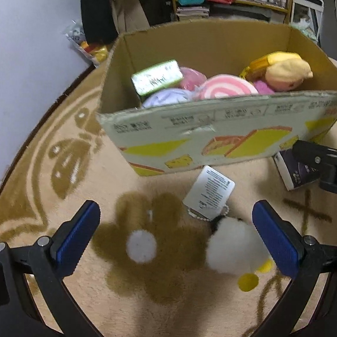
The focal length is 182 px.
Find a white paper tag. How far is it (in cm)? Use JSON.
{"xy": [210, 193], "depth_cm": 18.6}
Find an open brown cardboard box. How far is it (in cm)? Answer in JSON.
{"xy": [226, 140], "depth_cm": 15.5}
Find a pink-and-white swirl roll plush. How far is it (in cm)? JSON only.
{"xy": [226, 90], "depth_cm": 16.8}
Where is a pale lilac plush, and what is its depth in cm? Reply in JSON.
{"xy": [167, 97], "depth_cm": 14.7}
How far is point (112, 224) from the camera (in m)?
0.176
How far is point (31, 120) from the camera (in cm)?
81.4
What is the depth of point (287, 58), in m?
0.158
